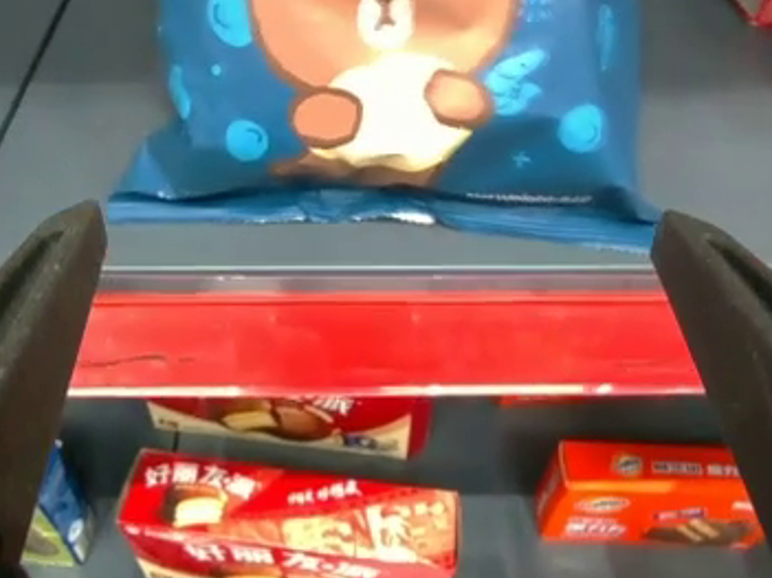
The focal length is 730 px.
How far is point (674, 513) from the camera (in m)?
0.500
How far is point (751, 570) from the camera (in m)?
0.523
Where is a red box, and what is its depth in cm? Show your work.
Pixel: (271, 532)
Opposite edges: (118, 512), (456, 558)
Size in the image = sqrt((456 - 118)^2 + (558 - 512)^2) = 341 px
True size: about 22.0 cm
Distance = focal length * true size / size in the image = 730 * 22.0 / 341 = 47.1 cm
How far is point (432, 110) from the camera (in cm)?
20.7
